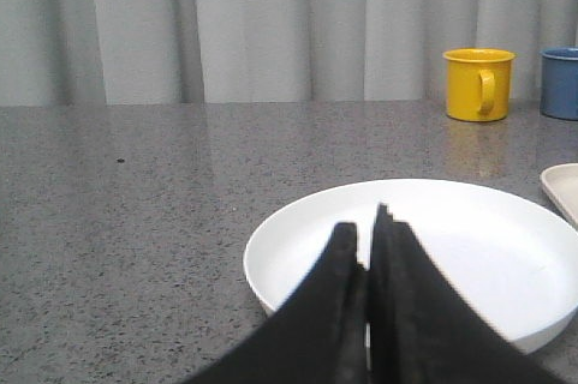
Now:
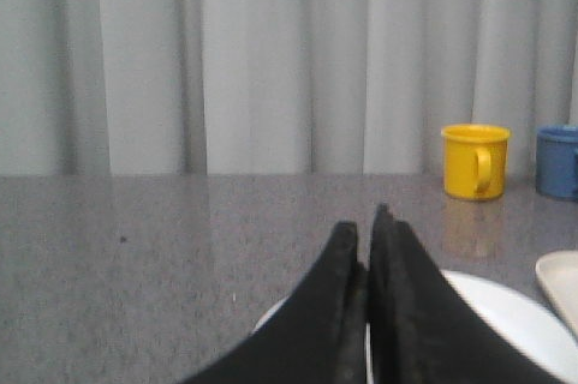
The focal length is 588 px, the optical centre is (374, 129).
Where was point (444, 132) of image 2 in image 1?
[446, 55]
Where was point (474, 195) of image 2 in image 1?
[477, 116]
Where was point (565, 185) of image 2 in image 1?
[570, 105]
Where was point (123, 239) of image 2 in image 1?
[120, 160]
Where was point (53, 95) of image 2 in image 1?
[43, 22]
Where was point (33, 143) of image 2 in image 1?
[25, 73]
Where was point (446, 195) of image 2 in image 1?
[448, 117]
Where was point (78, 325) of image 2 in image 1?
[76, 235]
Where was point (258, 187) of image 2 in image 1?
[258, 115]
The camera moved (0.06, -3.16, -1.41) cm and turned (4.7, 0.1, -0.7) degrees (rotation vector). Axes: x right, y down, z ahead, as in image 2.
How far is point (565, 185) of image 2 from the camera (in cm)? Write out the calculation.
In image 1: (570, 105)
Lens distortion: small
Without the rotation = (570, 105) rotated by (-4.7, -0.1, 0.7) degrees = (569, 156)
Parallax in y = 156 - 185 = -29 px
Pixels from centre = 156 - 129 = 27 px
Depth = (focal length · move down - pixels from centre · move ahead) / parallax = (588 · (-3.16) - 27 · (-1.41)) / (-29) = (-1858.08 - (-38.07)) / (-29) = -1820.01 / (-29) = 62.8 cm
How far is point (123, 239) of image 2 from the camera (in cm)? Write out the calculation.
In image 1: (120, 160)
Lens distortion: small
Without the rotation = (120, 160) rotated by (-4.7, -0.1, 0.7) degrees = (116, 206)
Parallax in y = 206 - 239 = -33 px
Pixels from centre = 206 - 129 = 77 px
Depth = (focal length · move down - pixels from centre · move ahead) / parallax = (588 · (-3.16) - 77 · (-1.41)) / (-33) = (-1858.08 - (-108.57)) / (-33) = -1749.51 / (-33) = 53.0 cm
